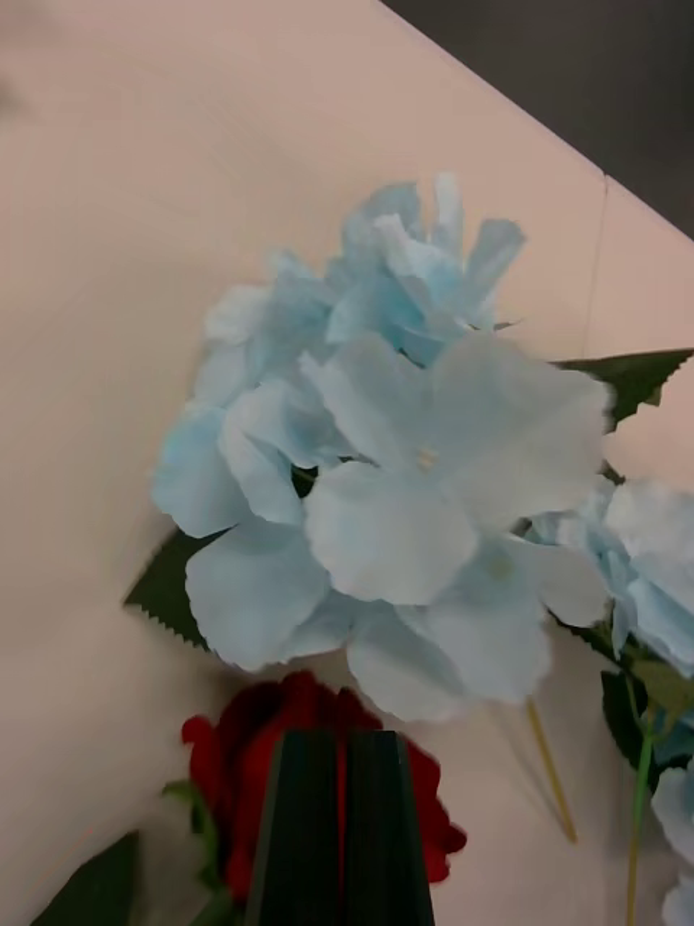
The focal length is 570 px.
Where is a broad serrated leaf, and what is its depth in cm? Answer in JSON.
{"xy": [162, 586], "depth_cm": 18.1}
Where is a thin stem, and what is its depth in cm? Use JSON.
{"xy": [567, 821], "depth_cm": 26.2}
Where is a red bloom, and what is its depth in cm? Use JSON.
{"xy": [239, 799], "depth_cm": 15.4}
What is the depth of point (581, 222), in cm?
31.1
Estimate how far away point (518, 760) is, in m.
0.25
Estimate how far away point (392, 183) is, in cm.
25.5
